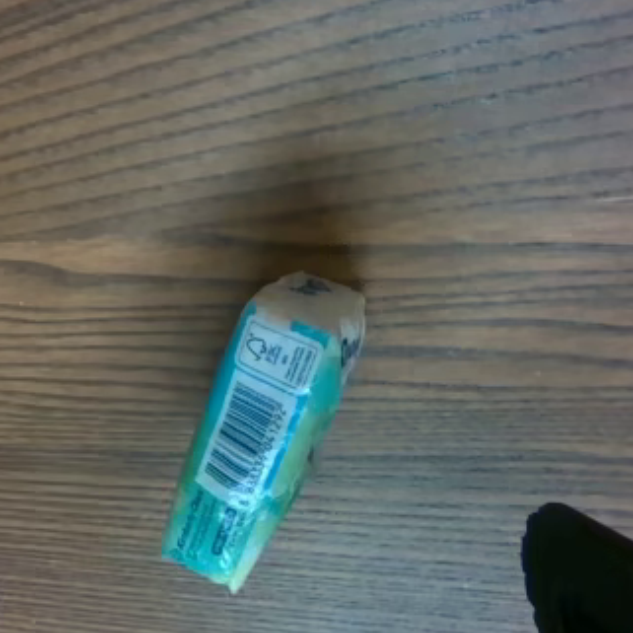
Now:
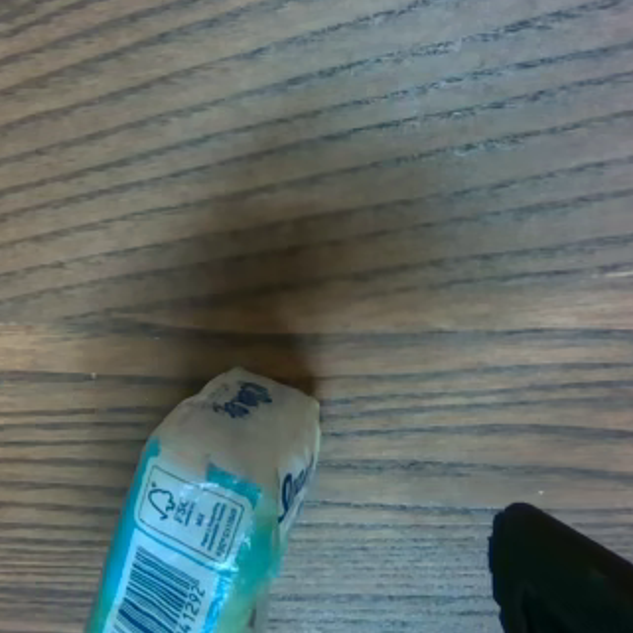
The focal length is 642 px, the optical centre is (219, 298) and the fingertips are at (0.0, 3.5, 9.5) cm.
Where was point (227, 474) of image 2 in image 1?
[306, 326]
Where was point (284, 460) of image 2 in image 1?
[344, 325]
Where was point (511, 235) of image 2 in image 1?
[523, 167]
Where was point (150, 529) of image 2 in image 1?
[247, 368]
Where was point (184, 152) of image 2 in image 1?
[262, 98]
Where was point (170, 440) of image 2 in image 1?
[262, 305]
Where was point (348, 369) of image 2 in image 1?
[387, 273]
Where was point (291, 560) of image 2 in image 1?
[338, 426]
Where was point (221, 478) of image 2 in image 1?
[301, 328]
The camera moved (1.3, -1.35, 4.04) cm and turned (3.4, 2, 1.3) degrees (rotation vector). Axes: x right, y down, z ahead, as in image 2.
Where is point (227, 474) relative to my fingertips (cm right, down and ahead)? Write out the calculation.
Match in image 1: (306, 326)
Lens distortion: small
Corrected for the turn = (306, 326) rotated by (-3.4, -2, -1.3) degrees = (285, 362)
Shift in y = 362 - 474 = -112 px
Pixels from centre = 362 - 298 = 64 px
Depth = (focal length × move down - pixels from centre × move ahead) / shift = (642 × (-1.35) - 64 × 4.04) / (-112) = (-866.7 - 258.56) / (-112) = -1125.26 / (-112) = 10.0 cm
Right of the camera = (x - centre x) × depth / focal length = (227 - 219) × 10.0 / 642 = 0.1 cm
Down from the camera = (y - centre y) × depth / focal length = (474 - 298) × 10.0 / 642 = 2.7 cm
Offset = (right, down, depth) - fingertips = (0.1, 2.7, 10.0) - (0.0, 3.5, 9.5) = (0.1, -0.8, 0.5) cm
Between the fingers? maybe
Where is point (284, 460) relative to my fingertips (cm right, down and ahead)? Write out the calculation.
Match in image 1: (344, 325)
Lens distortion: small
Corrected for the turn = (344, 325) rotated by (-3.4, -2, -1.3) degrees = (322, 360)
Shift in y = 360 - 460 = -100 px
Pixels from centre = 360 - 298 = 62 px
Depth = (focal length × move down - pixels from centre × move ahead) / shift = (642 × (-1.35) - 62 × 4.04) / (-100) = (-866.7 - 250.48) / (-100) = -1117.18 / (-100) = 11.2 cm
Right of the camera = (x - centre x) × depth / focal length = (284 - 219) × 11.2 / 642 = 1.1 cm
Down from the camera = (y - centre y) × depth / focal length = (460 - 298) × 11.2 / 642 = 2.8 cm
Offset = (right, down, depth) - fingertips = (1.1, 2.8, 11.2) - (0.0, 3.5, 9.5) = (1.1, -0.7, 1.7) cm
Between the fingers? no
